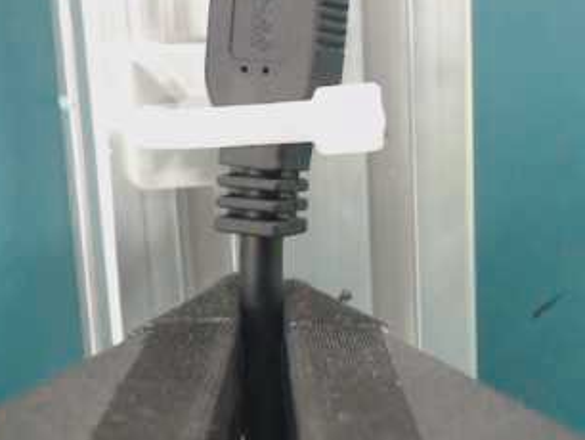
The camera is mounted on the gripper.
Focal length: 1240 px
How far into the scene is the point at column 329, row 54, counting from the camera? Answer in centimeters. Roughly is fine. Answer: 13 centimetres.
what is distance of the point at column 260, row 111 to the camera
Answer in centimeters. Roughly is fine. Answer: 13 centimetres.
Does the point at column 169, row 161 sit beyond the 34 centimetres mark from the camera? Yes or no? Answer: No.
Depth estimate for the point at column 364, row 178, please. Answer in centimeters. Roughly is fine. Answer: 19 centimetres.
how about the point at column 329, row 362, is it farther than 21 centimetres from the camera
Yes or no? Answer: No.
